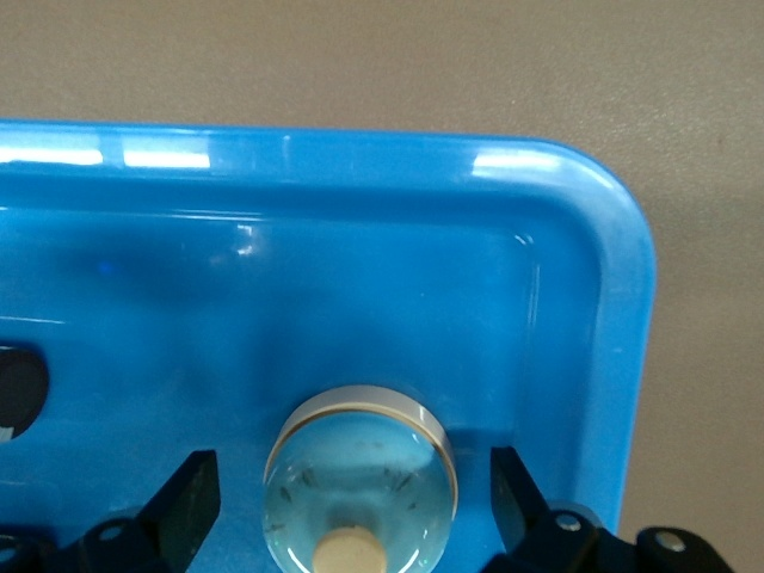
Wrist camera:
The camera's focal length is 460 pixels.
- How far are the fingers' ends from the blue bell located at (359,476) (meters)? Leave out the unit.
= 0.039
